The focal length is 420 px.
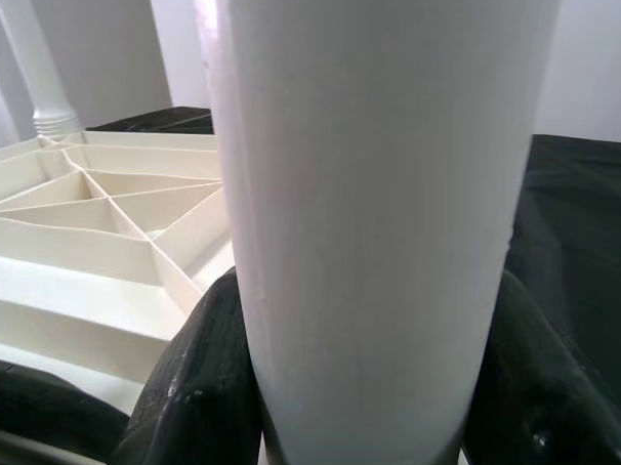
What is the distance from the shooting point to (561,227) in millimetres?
270

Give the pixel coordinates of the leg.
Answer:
[377,212]

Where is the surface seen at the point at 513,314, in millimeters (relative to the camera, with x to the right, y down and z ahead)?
(31, 12, 62)

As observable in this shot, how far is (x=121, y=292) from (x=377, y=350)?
0.674 feet

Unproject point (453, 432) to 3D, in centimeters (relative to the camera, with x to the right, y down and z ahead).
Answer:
(2.2, 3.0, 6.2)

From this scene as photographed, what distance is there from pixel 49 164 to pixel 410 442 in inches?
16.54

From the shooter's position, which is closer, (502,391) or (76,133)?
(502,391)

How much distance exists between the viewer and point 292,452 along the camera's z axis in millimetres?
64

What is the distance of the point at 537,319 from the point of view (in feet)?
0.200

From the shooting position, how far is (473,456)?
64 mm

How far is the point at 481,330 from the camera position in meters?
0.057

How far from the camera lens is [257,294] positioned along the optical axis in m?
0.057

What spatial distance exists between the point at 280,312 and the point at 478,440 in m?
0.037

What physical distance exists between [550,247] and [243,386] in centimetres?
24.5

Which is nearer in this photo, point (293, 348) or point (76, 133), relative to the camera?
point (293, 348)

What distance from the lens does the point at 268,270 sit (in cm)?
5.4

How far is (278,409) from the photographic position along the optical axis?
0.202ft

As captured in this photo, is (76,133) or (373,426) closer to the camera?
(373,426)
